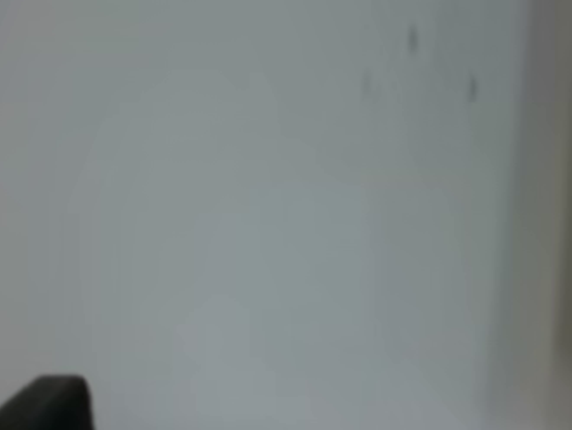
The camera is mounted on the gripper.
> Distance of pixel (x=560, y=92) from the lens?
Approximately 33.8cm.
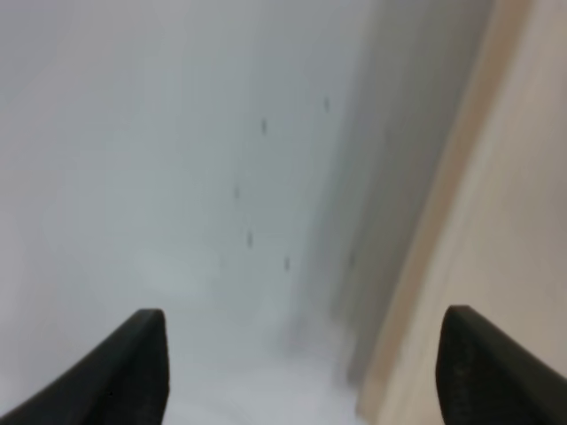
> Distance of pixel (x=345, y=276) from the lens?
Approximately 29.0cm.
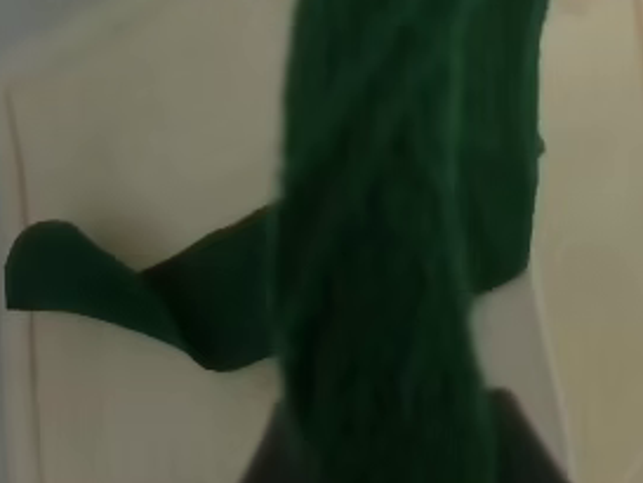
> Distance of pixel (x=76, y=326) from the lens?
Approximately 48.3cm.
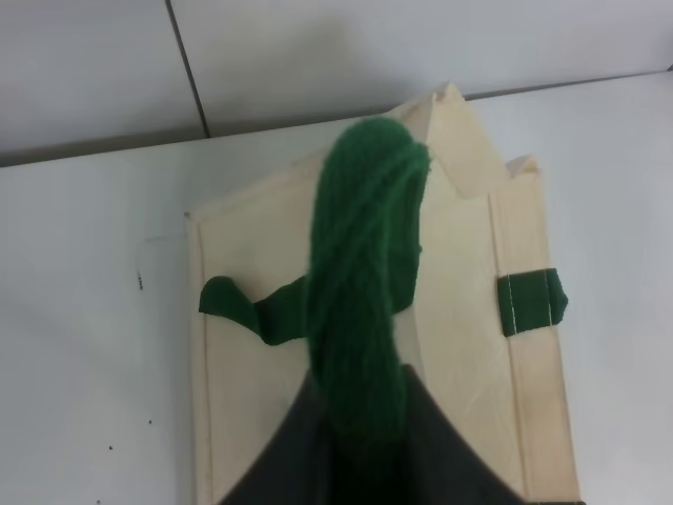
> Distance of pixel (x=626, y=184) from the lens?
Approximately 55.0cm.
